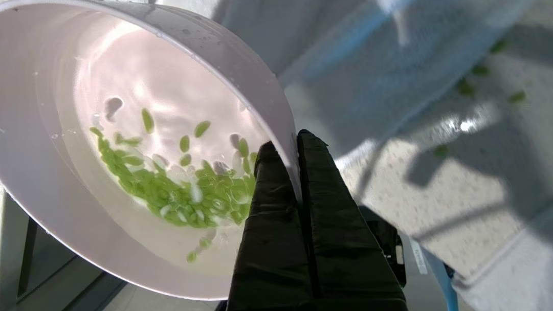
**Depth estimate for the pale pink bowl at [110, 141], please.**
14.9 cm

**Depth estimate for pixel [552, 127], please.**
17.3 cm

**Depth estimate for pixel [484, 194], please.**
19.9 cm

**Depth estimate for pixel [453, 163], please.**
19.8 cm

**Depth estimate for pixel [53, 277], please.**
72.3 cm

